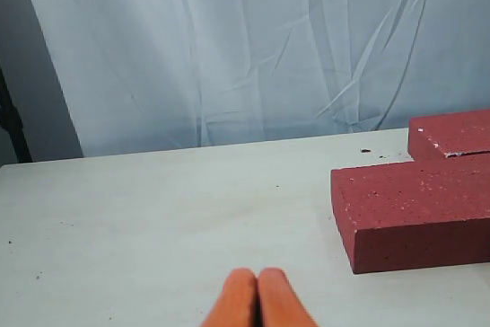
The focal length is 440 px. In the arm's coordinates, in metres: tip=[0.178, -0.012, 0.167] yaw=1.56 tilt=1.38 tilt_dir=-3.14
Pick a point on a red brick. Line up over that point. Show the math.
Red brick: pixel (432, 211)
Going straight down, the gripper lands: below the picture
Gap right in the picture ≈ 0.152 m
Gap up in the picture ≈ 0.244 m
Picture right, in the arm's axes = (cos(yaw), sin(yaw)) = (cos(1.56), sin(1.56)) = (0.011, 1.000)
Picture up, in the arm's axes = (-sin(yaw), cos(yaw)) = (-1.000, 0.011)
Move = gap right * picture right + gap up * picture up = 0.152 * (0.011, 1.000) + 0.244 * (-1.000, 0.011) = (-0.242, 0.155) m
Target = tip + move = (0.178, -0.012) + (-0.242, 0.155) = (-0.064, 0.143) m
Length of the move = sqrt((-0.242)^2 + 0.155^2) = 0.287 m
Already lined up (within 0.02 m)? 0.287 >= 0.02, so no
